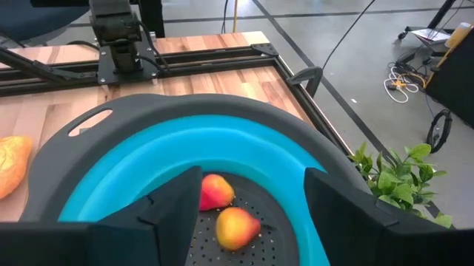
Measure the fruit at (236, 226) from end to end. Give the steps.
Actual size ≈ 3.1 cm
Endpoints: (222, 246), (247, 212)
Size in pixels = √((247 - 222)² + (246 - 212)²) = 42 px
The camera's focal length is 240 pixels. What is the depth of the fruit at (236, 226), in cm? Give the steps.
Distance = focal length × actual size / size in pixels = 240 × 3.1 / 42 = 17.7 cm
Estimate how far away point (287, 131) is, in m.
0.195
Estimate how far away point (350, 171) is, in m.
0.164
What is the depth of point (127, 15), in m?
0.454
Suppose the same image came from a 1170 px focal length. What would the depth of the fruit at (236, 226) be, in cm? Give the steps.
Distance = focal length × actual size / size in pixels = 1170 × 3.1 / 42 = 86.4 cm
